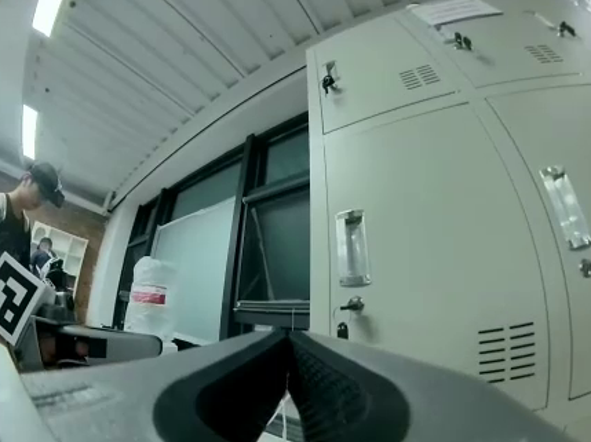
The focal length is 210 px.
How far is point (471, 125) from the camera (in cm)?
23.2
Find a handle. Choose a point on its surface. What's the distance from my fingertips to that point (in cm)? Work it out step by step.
Where the fingertips would meet: at (276, 322), depth ≈ 10.7 cm
Handle: at (353, 249), depth ≈ 27.8 cm
Ahead = object depth - fingertip depth = 27.8 - 10.7 = 17.1 cm
Right of the fingertips ≈ 9.6 cm
Down from the fingertips ≈ -1.8 cm
Total distance = √(ahead² + right² + down²) = √(17.1² + 9.6² + (-1.8)²) = 19.7 cm
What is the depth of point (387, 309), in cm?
22.7
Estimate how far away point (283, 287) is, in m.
1.386
